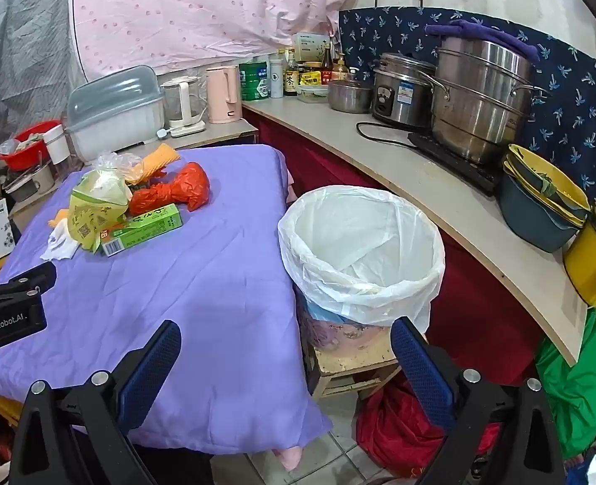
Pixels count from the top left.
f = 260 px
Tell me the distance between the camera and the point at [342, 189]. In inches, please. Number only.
18.3
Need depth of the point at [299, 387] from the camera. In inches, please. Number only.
9.7
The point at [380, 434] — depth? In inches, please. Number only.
25.0
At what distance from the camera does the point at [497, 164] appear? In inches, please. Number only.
19.0
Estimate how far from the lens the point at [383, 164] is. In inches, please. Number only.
21.3
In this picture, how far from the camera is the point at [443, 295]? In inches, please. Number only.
19.7
